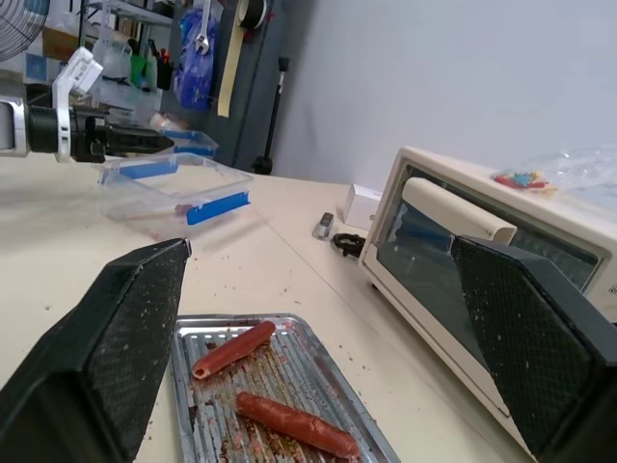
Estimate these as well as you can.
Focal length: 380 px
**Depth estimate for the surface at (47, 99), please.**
15.5 in

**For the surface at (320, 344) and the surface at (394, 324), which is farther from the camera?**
the surface at (394, 324)

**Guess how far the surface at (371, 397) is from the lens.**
13.3 in

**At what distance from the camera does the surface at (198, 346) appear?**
12.5 in

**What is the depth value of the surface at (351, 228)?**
29.9 in

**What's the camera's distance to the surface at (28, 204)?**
18.1 in

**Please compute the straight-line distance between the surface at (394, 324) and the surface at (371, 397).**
5.4 in

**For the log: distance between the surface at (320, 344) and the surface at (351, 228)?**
16.4 in

